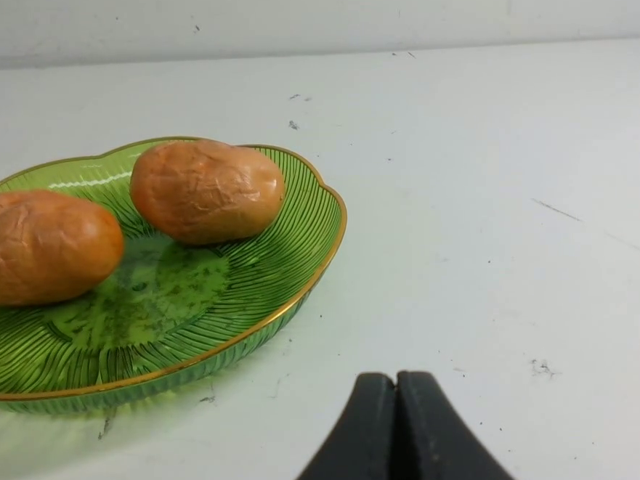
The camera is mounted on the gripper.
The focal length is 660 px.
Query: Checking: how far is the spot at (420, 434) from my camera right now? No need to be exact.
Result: 9 cm
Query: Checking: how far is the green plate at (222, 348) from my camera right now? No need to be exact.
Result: 30 cm
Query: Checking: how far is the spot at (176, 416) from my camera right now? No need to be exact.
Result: 32 cm
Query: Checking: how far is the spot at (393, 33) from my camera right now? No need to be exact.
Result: 75 cm
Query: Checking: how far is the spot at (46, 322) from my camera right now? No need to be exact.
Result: 39 cm
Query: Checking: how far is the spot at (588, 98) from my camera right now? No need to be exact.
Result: 59 cm
